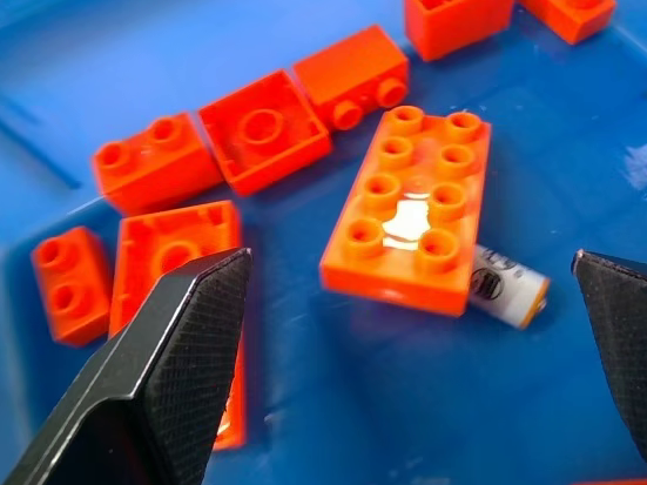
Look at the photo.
- the orange block depth estimate: 5 inches.
